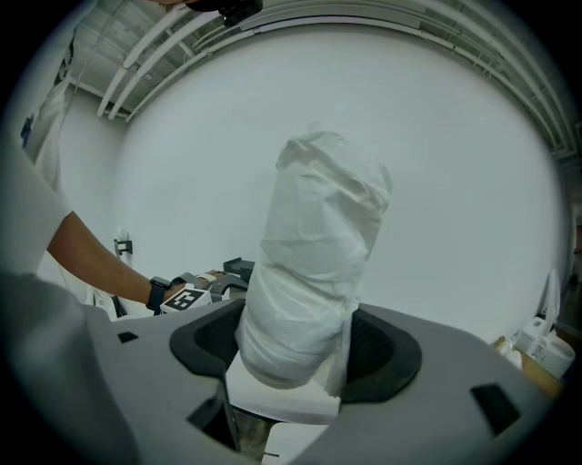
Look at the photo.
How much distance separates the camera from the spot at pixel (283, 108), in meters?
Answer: 0.419 meters
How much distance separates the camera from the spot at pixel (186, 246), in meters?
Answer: 0.500 meters
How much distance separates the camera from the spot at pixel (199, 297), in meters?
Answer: 0.204 meters
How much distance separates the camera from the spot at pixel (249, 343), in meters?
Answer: 0.078 meters
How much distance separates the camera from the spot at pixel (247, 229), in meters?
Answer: 0.444 meters
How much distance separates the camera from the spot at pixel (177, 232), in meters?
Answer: 0.512 meters
